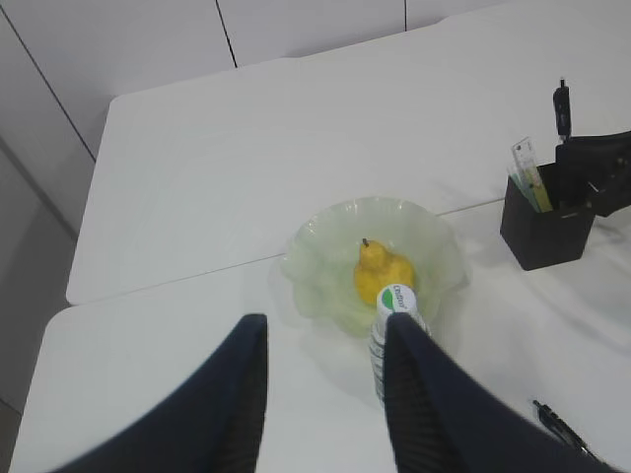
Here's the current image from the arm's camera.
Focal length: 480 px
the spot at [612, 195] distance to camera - 50.0 centimetres.
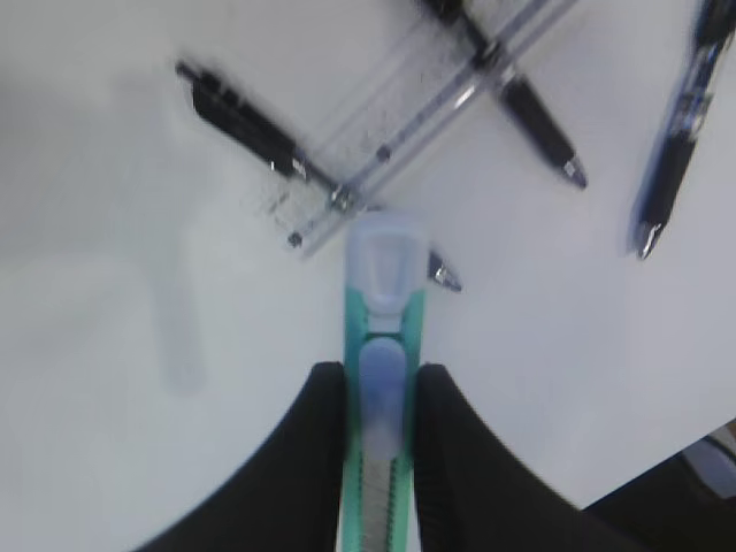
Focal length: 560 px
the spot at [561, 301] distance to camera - 26.9 centimetres.
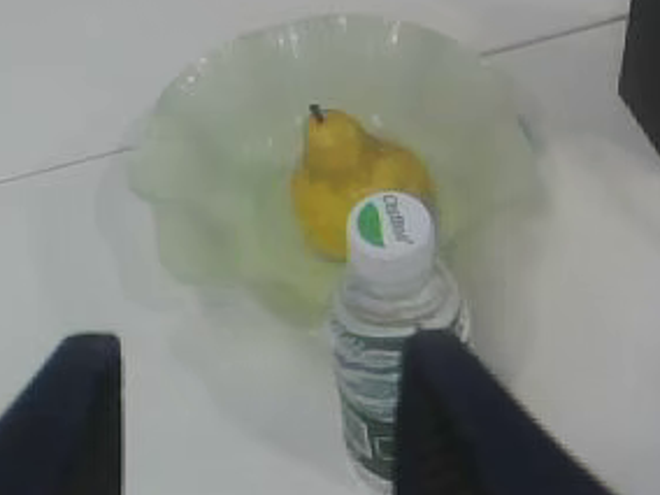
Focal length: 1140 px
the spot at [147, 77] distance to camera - 73.7 centimetres.
